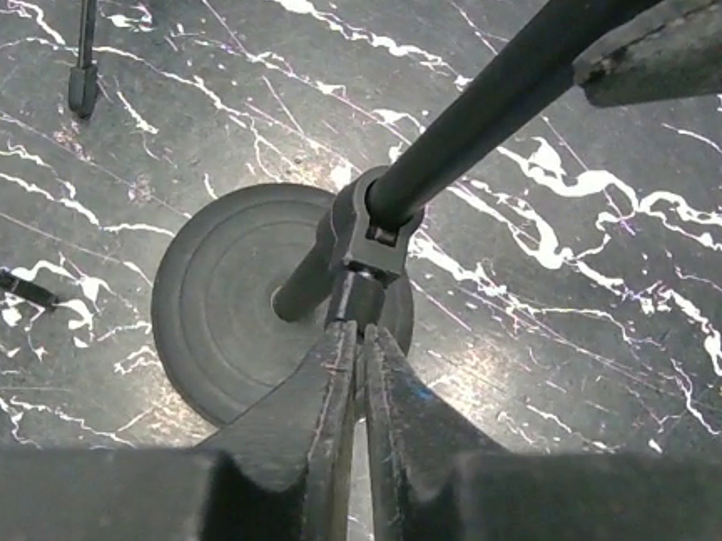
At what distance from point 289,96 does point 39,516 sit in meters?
0.307

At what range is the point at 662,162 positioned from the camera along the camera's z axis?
13.92 inches

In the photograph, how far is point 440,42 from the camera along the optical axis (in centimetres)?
34.4

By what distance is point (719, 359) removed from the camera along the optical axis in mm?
336

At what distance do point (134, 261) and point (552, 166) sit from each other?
0.699ft

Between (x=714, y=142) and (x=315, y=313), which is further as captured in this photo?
(x=714, y=142)

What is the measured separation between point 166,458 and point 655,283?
1.123 feet

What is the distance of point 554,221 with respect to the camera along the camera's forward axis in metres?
0.334

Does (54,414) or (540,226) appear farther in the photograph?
(540,226)

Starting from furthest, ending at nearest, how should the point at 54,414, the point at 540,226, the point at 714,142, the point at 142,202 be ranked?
the point at 714,142 > the point at 540,226 > the point at 142,202 > the point at 54,414

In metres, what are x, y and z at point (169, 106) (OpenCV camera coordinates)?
(-0.091, -0.078, 0.311)

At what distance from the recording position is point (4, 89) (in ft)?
0.980

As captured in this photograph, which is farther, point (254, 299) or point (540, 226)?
point (540, 226)

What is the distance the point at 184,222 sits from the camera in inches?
11.86

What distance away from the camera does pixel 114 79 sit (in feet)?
1.014

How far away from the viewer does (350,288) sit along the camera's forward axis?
0.162m

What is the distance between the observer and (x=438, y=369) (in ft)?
1.012

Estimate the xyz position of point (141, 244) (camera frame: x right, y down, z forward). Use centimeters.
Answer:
(-9.9, -1.2, 29.6)

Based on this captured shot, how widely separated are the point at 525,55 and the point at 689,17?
0.032m

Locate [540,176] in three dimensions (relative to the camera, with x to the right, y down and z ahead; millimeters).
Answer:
(93, -49, 338)

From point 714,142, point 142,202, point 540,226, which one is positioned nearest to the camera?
point 142,202

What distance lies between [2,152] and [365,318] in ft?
0.716

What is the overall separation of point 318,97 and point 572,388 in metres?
0.190
